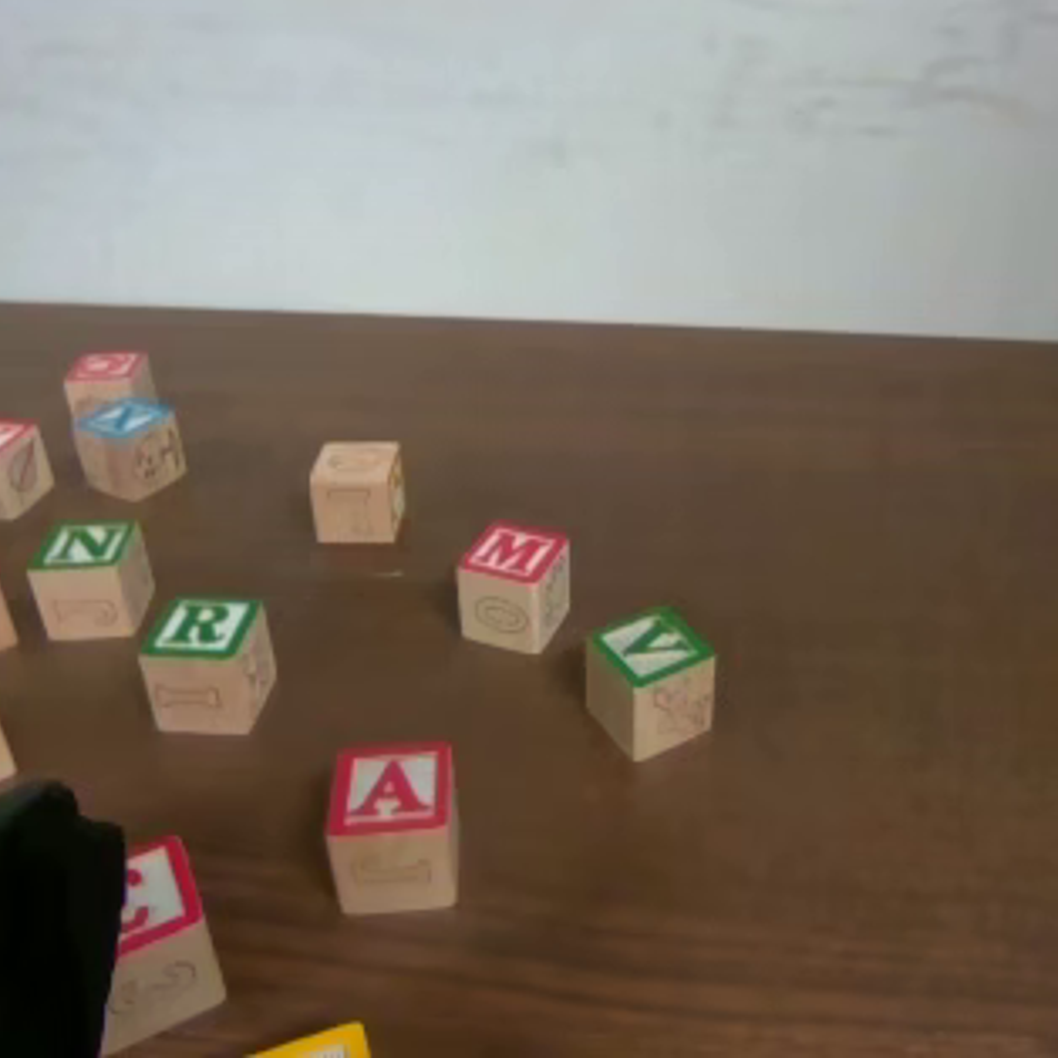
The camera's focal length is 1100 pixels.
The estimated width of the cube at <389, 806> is 3 cm.
